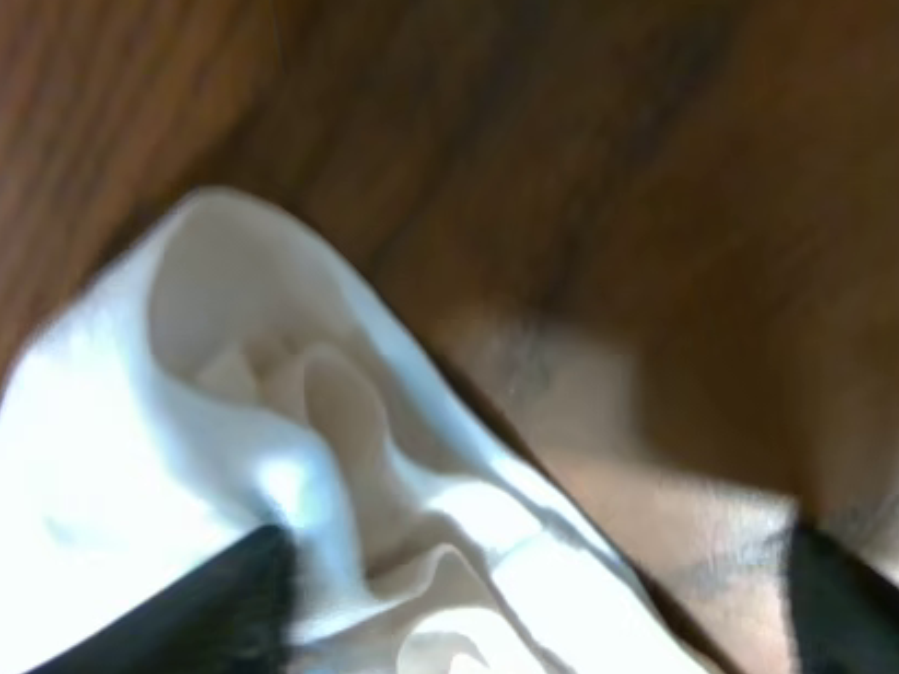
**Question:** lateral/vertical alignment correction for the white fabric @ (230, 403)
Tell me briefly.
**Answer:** About 38 mm left and 27 mm up.

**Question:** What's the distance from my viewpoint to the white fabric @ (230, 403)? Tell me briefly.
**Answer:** Depth: 86 mm.

